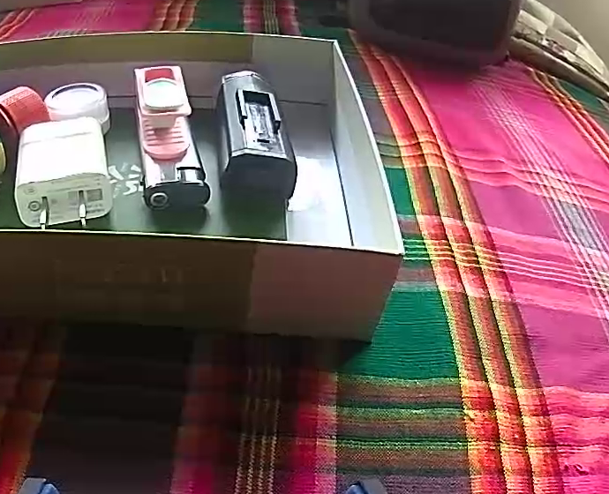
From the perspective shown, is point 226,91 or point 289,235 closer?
point 289,235

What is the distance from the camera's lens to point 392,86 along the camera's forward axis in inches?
12.20

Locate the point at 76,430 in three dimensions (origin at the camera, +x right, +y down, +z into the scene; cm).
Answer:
(-5.7, 4.6, 12.2)

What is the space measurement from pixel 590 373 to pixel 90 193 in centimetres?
18.1

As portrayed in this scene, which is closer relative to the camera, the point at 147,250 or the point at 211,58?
the point at 147,250

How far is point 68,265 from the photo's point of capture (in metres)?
0.132

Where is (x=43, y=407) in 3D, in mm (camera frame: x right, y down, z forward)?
(-68, 41, 125)

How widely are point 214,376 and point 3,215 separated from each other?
4.18 inches

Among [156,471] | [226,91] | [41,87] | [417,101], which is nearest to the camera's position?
[156,471]

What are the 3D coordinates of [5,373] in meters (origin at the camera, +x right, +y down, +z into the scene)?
(-0.082, 0.033, 0.131)

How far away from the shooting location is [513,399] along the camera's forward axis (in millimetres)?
151

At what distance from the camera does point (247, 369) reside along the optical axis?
5.71 inches

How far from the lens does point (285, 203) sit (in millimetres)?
202

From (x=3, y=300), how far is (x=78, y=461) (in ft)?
0.182

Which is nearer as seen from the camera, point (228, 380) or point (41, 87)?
point (228, 380)

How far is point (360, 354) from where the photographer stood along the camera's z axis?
155 mm

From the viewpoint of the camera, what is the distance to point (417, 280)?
7.19 inches

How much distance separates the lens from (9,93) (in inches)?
7.60

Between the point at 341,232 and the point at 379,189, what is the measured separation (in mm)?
33

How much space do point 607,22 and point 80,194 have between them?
0.596 meters

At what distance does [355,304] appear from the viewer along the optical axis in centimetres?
14.8

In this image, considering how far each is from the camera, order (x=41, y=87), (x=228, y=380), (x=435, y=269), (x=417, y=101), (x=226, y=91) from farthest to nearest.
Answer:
(x=417, y=101) > (x=41, y=87) > (x=226, y=91) > (x=435, y=269) > (x=228, y=380)

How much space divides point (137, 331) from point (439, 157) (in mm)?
164
